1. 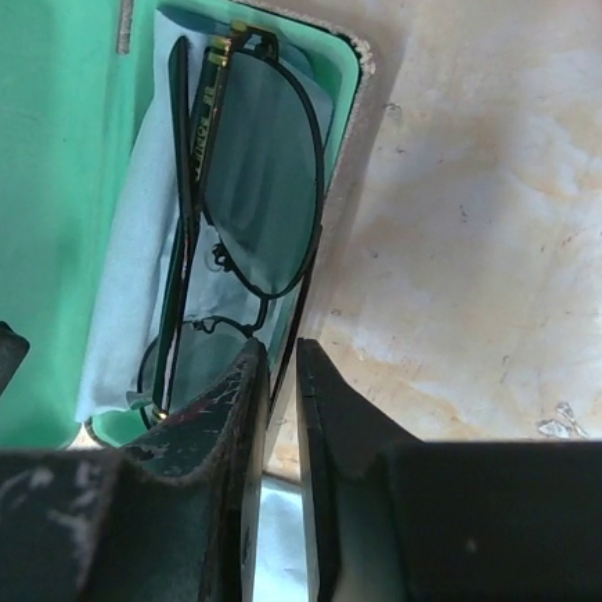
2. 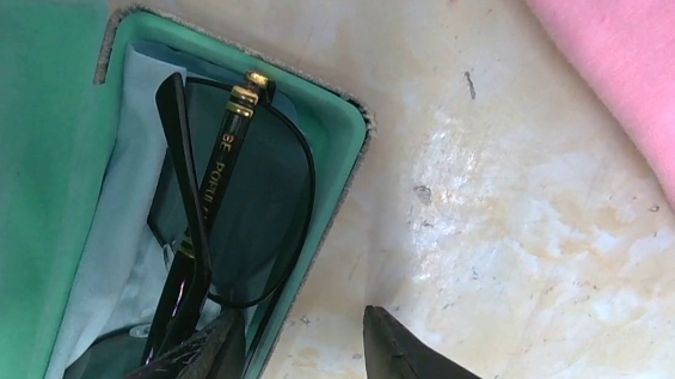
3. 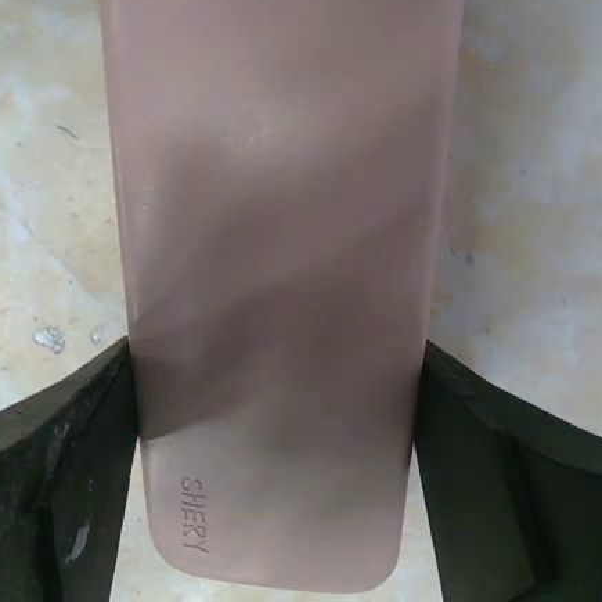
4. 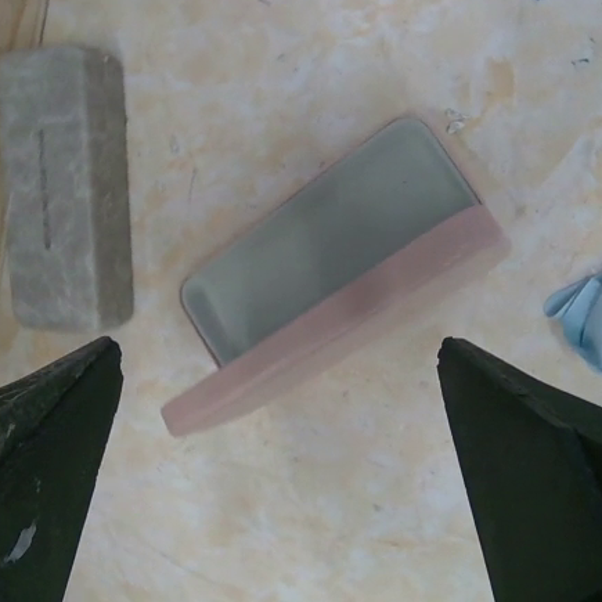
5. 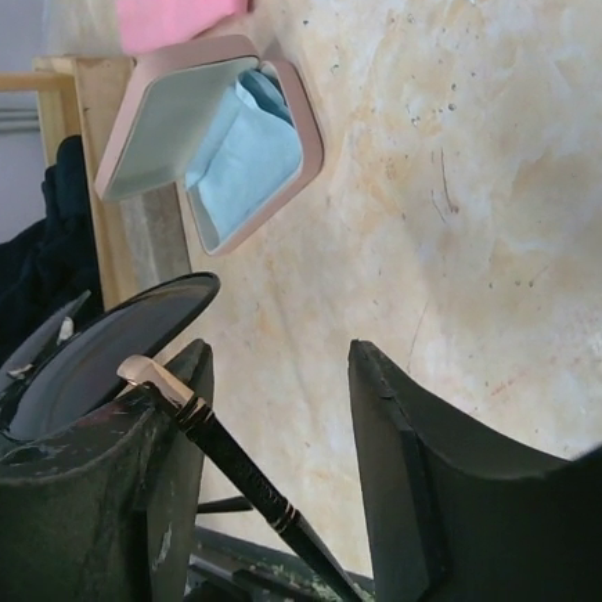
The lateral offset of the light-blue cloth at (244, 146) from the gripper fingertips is one inch left.
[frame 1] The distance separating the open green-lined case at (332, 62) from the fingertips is three inches.
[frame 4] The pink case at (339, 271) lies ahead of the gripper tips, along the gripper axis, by four inches.
